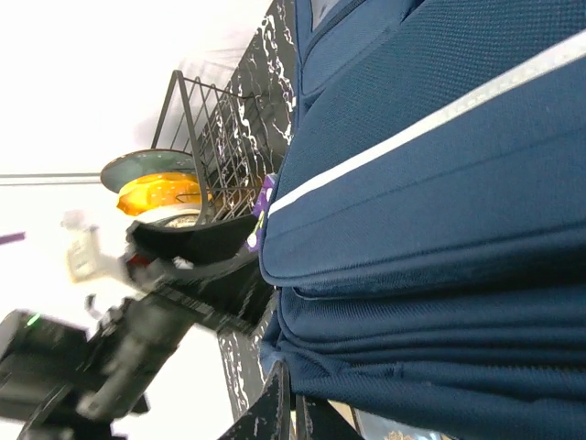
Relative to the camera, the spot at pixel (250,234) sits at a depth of 11.4 in.
